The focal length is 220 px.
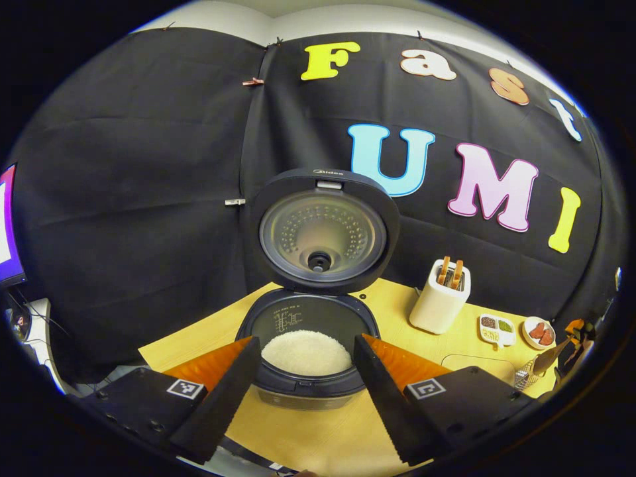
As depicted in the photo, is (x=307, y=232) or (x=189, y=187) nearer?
(x=307, y=232)

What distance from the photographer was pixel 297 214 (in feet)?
1.023

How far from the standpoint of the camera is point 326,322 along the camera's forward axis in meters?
0.397

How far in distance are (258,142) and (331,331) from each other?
98.1 cm

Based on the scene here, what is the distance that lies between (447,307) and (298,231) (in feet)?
1.369

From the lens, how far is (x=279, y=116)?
2.749 feet

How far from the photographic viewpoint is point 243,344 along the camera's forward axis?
12.0 cm

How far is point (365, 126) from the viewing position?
27.61 inches

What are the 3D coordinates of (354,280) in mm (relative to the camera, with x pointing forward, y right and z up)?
(367, 66, -85)

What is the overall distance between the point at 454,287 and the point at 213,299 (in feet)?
3.366

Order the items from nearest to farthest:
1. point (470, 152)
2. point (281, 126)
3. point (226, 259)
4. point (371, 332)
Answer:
point (371, 332), point (470, 152), point (281, 126), point (226, 259)

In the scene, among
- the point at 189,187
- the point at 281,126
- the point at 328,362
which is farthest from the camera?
the point at 281,126

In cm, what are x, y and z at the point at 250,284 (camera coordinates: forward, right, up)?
(108.8, -36.6, -28.5)

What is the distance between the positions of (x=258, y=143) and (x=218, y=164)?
24.4cm

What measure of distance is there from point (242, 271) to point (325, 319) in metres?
0.811

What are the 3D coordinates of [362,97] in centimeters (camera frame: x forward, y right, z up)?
(66.9, 19.1, 65.7)

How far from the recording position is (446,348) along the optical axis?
1.337 ft

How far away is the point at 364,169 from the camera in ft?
2.456

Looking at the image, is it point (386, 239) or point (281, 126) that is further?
point (281, 126)

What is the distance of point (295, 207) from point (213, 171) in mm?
719

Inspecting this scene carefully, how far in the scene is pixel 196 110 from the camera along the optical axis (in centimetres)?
62.0

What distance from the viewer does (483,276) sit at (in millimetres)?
587

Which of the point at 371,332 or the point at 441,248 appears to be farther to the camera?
the point at 441,248
